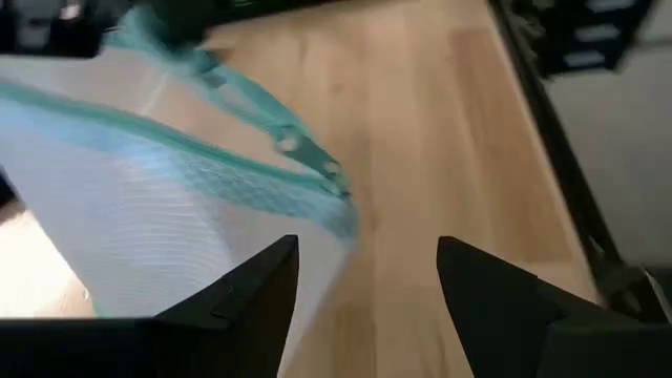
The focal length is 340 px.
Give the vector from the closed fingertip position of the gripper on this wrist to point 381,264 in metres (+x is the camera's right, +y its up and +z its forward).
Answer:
(0.022, -0.035, 0.145)

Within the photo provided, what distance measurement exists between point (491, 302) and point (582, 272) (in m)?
0.196

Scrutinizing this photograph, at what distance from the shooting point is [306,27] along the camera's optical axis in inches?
17.88

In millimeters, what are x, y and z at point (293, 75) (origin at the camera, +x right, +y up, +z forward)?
(-54, 139, 402)

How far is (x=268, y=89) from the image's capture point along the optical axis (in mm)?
397

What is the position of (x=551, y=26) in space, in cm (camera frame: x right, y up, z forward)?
(29.4, 22.8, 46.4)

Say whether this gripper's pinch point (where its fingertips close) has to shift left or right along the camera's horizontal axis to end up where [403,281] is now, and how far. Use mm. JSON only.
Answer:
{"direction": "right", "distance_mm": 37}

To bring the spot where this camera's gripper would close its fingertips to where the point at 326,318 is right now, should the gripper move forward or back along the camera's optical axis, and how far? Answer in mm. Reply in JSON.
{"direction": "forward", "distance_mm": 132}

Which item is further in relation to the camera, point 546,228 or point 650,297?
point 546,228

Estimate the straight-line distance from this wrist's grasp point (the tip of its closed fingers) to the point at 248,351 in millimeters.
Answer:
55

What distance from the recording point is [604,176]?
25.6cm

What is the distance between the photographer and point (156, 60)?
10.1 cm

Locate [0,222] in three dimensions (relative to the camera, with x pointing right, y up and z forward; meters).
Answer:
(-0.369, -0.033, 0.368)

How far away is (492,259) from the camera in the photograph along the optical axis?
0.088 m

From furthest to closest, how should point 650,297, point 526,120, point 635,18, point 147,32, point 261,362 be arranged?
point 635,18, point 526,120, point 650,297, point 147,32, point 261,362

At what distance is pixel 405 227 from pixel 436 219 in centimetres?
2.4

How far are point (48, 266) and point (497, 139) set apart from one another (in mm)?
430

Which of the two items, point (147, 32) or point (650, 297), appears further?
point (650, 297)

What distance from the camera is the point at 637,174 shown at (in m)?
0.252

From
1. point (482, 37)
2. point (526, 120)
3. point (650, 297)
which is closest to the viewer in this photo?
point (650, 297)

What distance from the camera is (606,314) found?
6.2cm

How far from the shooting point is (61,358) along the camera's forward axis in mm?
35

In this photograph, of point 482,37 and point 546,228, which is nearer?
point 546,228

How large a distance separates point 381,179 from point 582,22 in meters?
0.401

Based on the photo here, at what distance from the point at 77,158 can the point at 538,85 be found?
1.158ft

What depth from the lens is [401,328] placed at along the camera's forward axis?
228 millimetres

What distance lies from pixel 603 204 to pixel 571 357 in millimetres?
245
